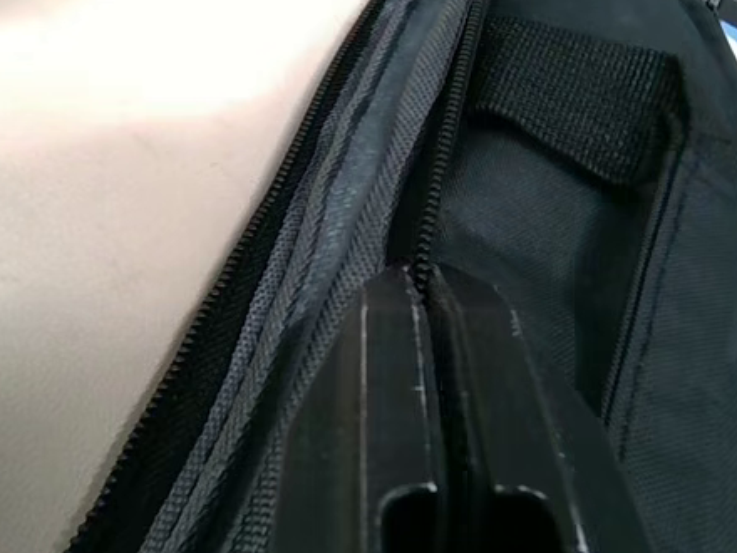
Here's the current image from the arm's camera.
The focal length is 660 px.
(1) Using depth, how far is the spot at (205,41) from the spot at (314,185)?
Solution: 1.6 in.
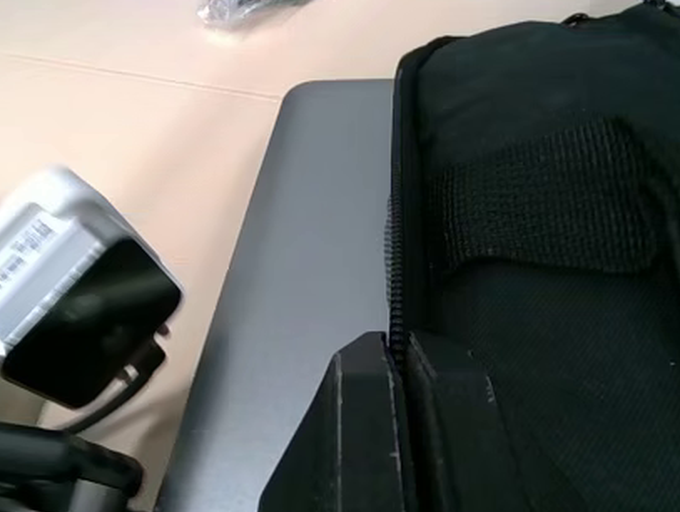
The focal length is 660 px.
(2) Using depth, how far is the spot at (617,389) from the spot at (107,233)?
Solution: 4.2 in.
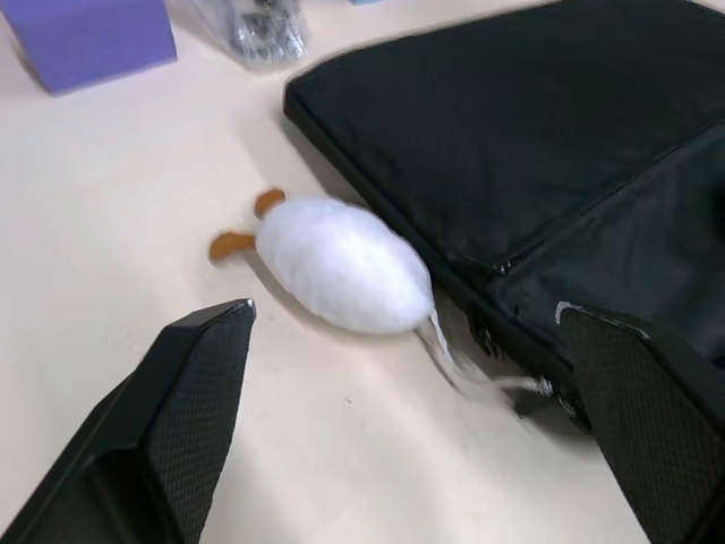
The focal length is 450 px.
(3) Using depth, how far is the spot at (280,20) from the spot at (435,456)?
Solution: 14.5 in.
